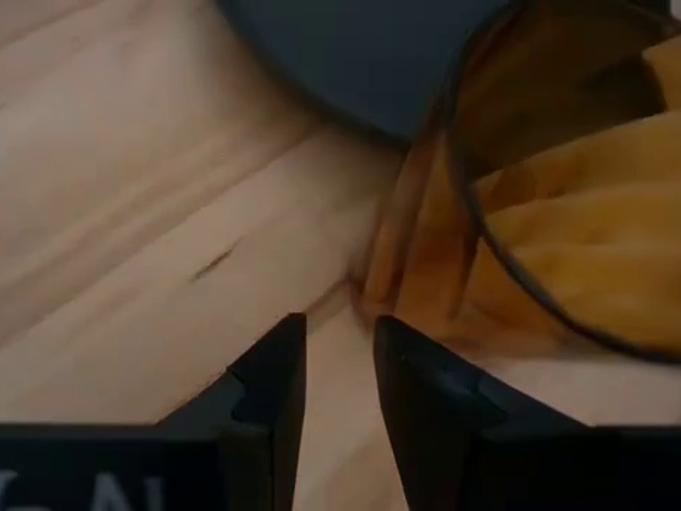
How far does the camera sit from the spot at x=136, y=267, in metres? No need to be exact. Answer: 0.17
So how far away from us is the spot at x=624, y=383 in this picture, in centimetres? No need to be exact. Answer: 21
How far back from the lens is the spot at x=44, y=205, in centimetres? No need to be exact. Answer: 17
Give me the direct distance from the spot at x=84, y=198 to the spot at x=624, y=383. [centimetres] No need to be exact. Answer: 25
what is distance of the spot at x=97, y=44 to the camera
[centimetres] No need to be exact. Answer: 20
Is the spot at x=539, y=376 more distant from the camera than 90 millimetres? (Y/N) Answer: Y
